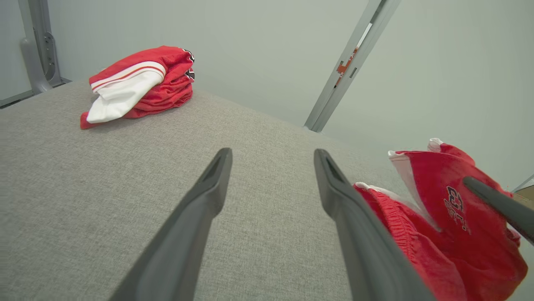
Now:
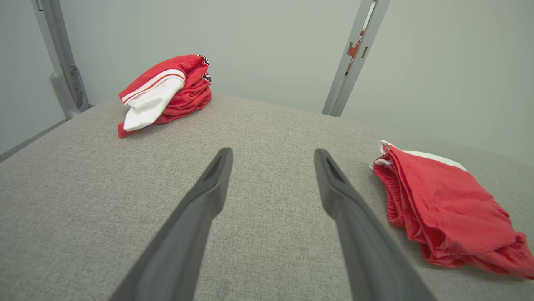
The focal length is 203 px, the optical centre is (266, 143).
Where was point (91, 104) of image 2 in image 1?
[63, 78]
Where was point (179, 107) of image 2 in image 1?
[154, 103]
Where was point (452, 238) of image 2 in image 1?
hidden
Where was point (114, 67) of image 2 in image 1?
[95, 43]
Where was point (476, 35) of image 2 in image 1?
[457, 73]
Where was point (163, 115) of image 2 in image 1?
[135, 110]
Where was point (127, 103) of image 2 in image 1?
[96, 90]
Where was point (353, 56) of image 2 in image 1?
[342, 73]
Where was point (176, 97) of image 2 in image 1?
[151, 92]
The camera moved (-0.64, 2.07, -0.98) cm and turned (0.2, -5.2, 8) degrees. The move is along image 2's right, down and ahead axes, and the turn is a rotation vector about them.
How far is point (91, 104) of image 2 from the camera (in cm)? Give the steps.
Same point in image 1: (63, 78)
Lens distortion: too large to triangulate
Depth by eye ≈ 84.7 cm
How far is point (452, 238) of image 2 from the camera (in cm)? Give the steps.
Same point in image 1: hidden, so can't triangulate
Depth by eye ≈ 17.2 cm
